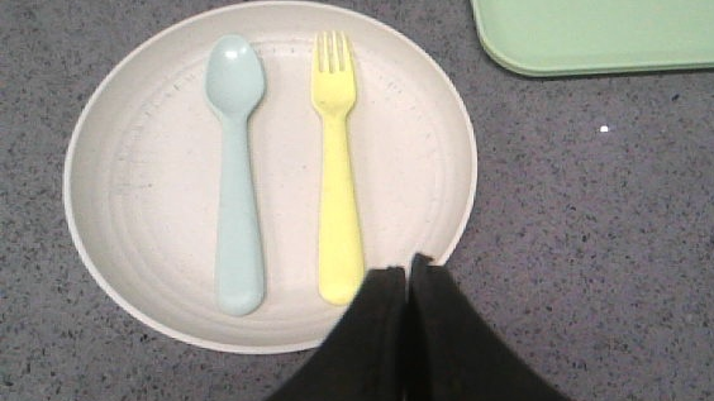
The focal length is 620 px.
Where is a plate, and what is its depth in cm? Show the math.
Position in the image: (142, 166)
Opposite edges: (96, 281), (433, 61)
Size in the image = sqrt((433 - 96)^2 + (281 - 61)^2) = 402 px
True size ≈ 19.9 cm
Depth = focal length * true size / size in the image = 620 * 19.9 / 402 = 30.7 cm
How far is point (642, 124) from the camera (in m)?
0.365
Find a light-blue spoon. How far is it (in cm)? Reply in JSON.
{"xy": [234, 77], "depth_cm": 34.8}
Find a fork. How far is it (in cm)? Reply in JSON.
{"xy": [342, 267], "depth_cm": 29.9}
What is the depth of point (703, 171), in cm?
35.1
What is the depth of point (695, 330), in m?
0.307
